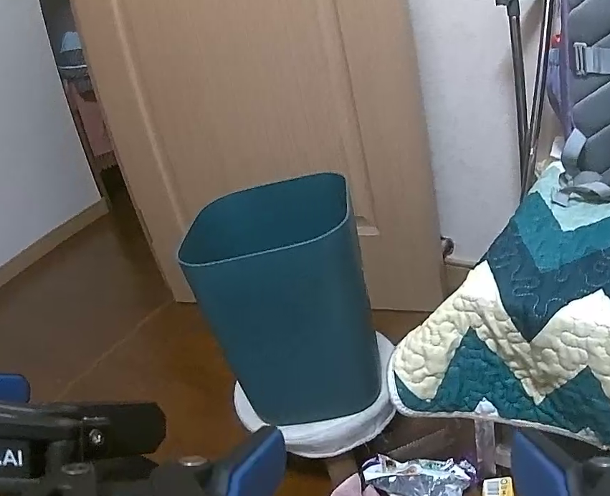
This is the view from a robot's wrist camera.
<question>Compute the depth of the spot at 217,178 in camera coordinates. (in inches) Format: JSON</question>
<answer>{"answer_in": 49.0}</answer>
<question>Depth difference? the spot at 493,160 vs. the spot at 429,379. (in inches) Format: JSON</question>
<answer>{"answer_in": 16.1}</answer>
<question>Does the spot at 555,91 or the spot at 459,41 sit farther from the camera? Format: JSON</question>
<answer>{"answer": "spot at 459,41"}</answer>
<question>What depth does the camera see the spot at 405,29 at? (in inches) Format: JSON</question>
<answer>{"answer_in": 35.3}</answer>
<question>How far is the spot at 459,41 to the spot at 411,178? (in inches) Format: JSON</question>
<answer>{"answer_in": 11.4}</answer>
<question>Could you tell me how far apart the spot at 555,91 and the spot at 405,29 really are? (in inches) Format: JSON</question>
<answer>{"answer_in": 11.7}</answer>
